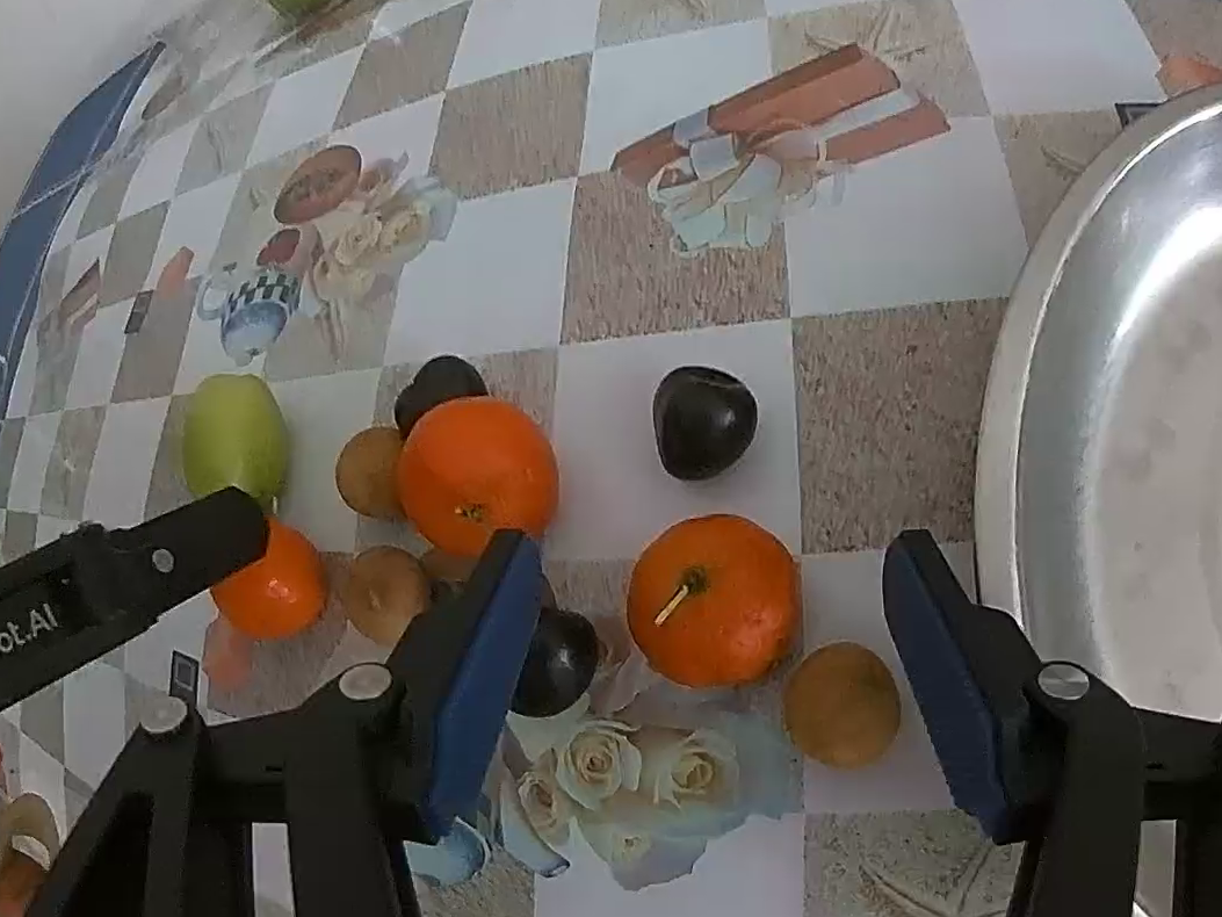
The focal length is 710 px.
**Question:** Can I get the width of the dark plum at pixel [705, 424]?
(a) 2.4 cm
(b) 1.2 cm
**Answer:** (a) 2.4 cm

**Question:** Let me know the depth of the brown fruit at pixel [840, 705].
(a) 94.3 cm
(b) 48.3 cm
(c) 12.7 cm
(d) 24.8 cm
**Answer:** (c) 12.7 cm

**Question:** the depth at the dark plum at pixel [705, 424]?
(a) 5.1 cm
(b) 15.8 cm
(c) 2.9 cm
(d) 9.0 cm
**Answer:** (b) 15.8 cm

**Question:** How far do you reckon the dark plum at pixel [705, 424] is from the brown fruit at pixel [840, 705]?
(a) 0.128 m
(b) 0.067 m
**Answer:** (b) 0.067 m

